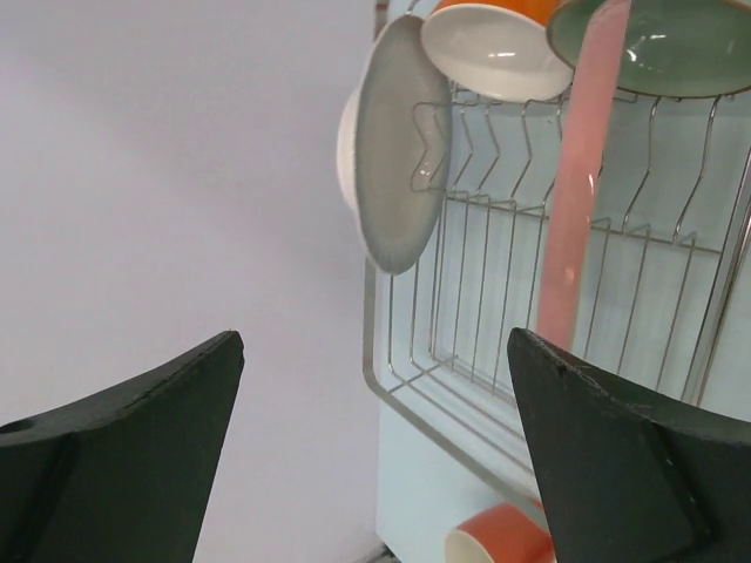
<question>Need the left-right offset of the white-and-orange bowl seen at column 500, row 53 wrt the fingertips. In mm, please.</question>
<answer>96 mm to the right</answer>
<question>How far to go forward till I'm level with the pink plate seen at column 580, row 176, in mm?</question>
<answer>~79 mm</answer>
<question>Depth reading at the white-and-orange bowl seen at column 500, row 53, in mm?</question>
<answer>~350 mm</answer>
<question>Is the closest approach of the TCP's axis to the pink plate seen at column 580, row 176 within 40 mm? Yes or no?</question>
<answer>no</answer>
